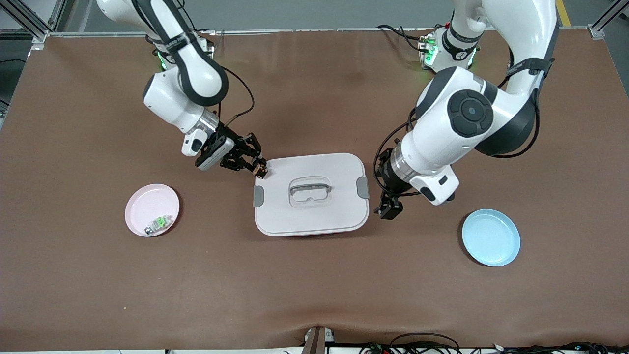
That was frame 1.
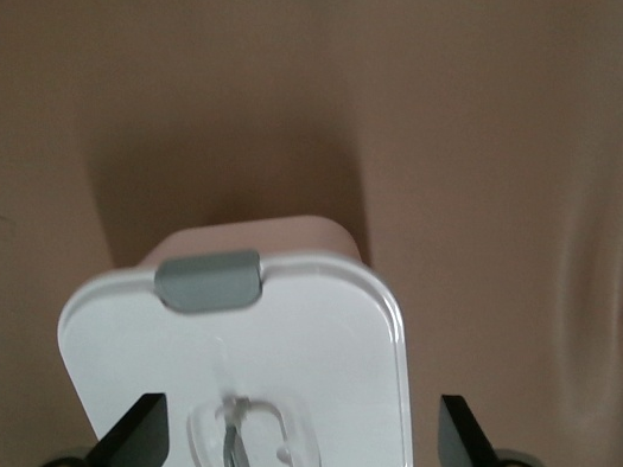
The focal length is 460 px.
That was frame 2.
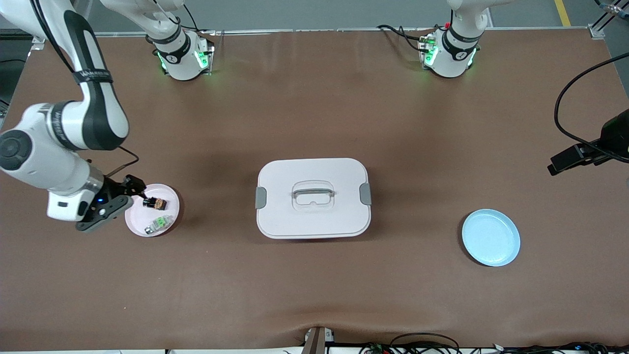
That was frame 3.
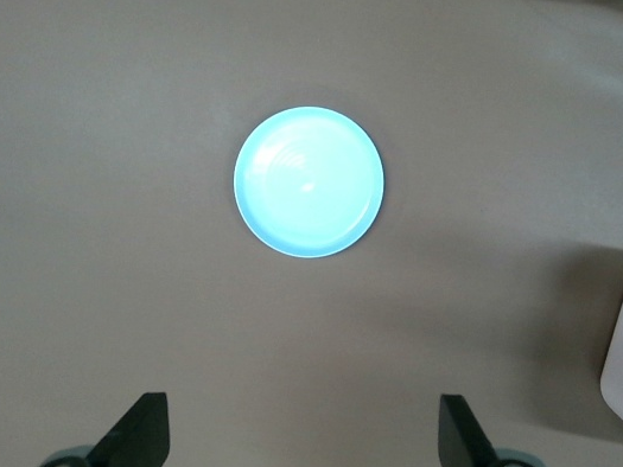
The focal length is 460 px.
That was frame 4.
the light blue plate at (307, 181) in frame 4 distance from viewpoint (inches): 23.1
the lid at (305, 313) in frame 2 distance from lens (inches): 12.6
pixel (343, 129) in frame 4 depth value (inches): 22.5
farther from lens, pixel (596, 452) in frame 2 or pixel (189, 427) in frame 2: pixel (596, 452) in frame 2
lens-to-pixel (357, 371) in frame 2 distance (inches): 13.2
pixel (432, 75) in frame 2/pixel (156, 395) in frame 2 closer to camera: pixel (156, 395) in frame 2
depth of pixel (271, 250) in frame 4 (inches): 23.8
